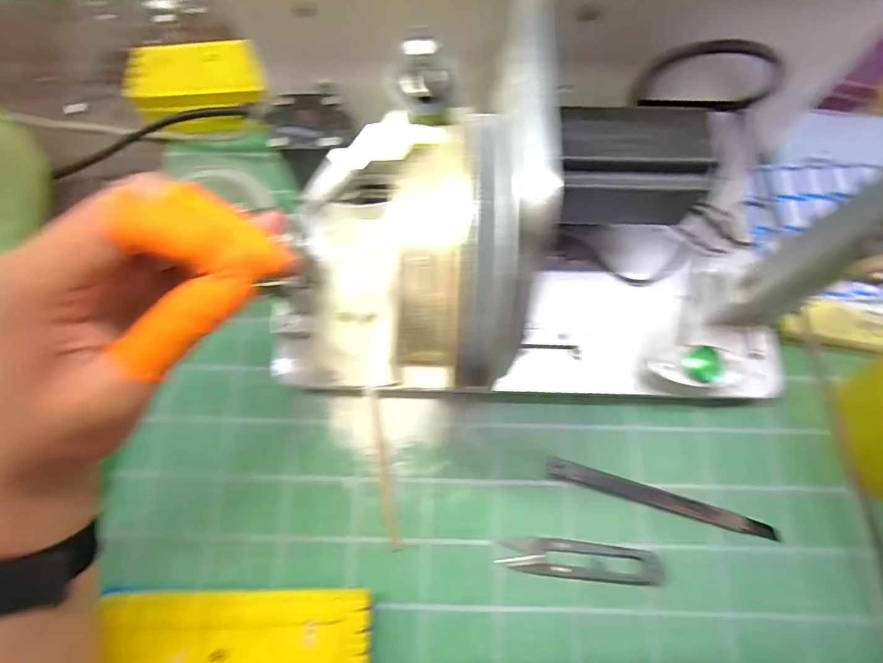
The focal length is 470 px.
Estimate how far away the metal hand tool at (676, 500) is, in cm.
31.3
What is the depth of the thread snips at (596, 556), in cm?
30.4
